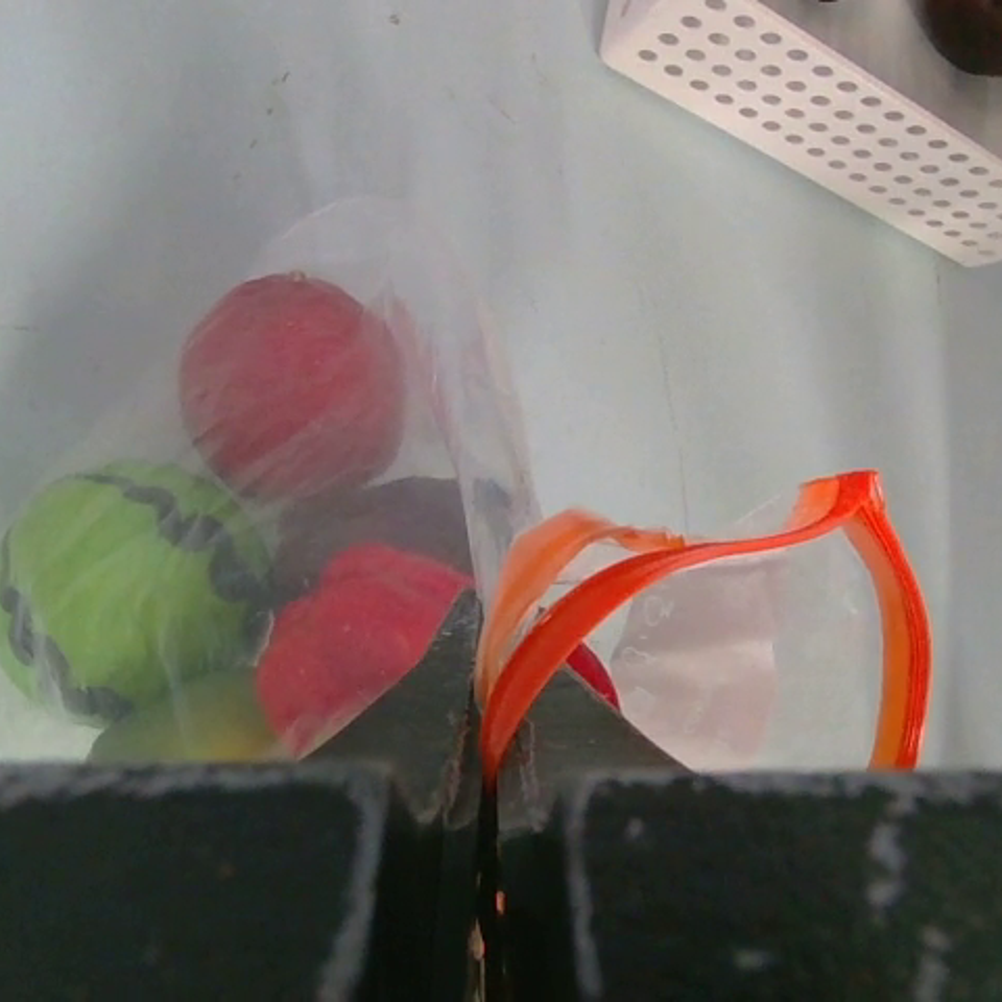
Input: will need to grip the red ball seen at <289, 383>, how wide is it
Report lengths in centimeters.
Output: 8.0
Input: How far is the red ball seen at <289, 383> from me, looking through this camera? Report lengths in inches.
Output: 12.2
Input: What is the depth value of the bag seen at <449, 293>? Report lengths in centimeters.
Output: 37.5
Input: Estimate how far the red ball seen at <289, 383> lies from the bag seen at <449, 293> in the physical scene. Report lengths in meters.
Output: 0.094
